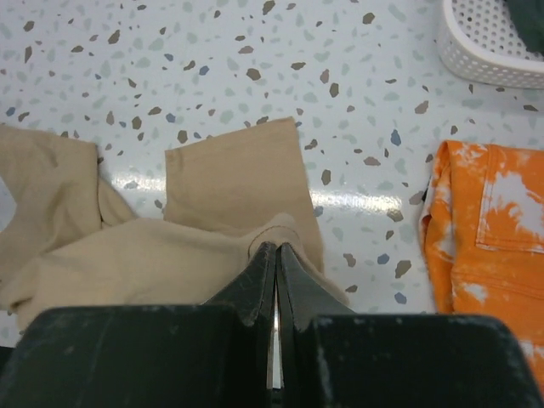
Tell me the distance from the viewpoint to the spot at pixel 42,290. 41.1 cm.
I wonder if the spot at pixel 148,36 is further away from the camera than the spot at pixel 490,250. Yes.
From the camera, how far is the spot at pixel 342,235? 42.2 cm.
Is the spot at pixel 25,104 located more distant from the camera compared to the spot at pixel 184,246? Yes.
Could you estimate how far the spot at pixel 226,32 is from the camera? 47.0 cm.
